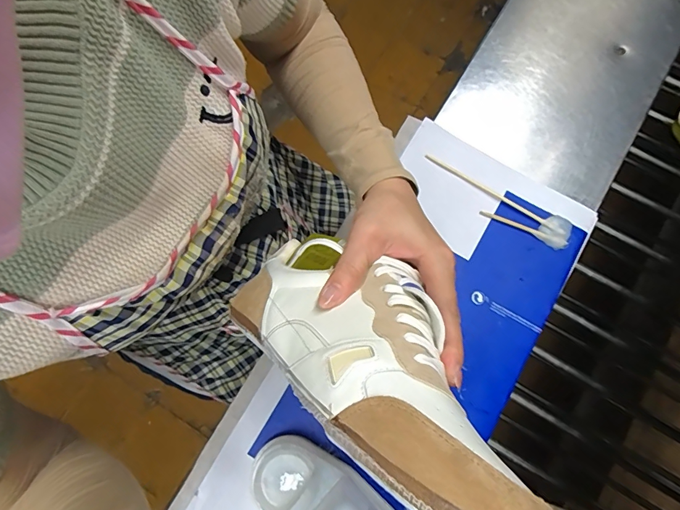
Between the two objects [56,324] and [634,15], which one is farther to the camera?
[634,15]

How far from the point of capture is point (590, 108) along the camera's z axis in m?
0.538

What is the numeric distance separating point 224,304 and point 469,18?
150.1 cm

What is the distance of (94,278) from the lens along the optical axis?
0.767 ft

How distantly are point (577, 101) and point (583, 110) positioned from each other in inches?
0.59

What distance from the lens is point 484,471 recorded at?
150 mm

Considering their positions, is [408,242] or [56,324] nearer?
[56,324]

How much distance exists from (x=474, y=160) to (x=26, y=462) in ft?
1.716

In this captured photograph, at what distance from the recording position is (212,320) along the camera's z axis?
0.454m

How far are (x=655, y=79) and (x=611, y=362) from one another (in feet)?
1.554

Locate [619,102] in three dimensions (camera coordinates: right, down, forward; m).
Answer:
(0.373, -0.203, 0.543)

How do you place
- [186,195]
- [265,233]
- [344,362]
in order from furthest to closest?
[265,233]
[186,195]
[344,362]

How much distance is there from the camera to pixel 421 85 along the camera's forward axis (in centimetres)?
147.5

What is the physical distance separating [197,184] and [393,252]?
13.5 cm

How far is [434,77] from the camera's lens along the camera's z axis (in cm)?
146.2

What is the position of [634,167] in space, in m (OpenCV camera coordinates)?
(0.613, -0.183, 0.848)

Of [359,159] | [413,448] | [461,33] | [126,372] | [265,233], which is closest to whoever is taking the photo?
[413,448]

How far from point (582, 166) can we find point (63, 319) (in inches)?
22.62

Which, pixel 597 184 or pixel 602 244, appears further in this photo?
pixel 602 244

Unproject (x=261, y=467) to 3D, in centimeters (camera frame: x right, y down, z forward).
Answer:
(-8.3, 22.6, 43.4)

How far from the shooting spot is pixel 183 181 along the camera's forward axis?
0.254m

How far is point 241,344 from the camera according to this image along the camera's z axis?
52.8 cm

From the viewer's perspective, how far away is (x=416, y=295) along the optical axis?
9.20 inches
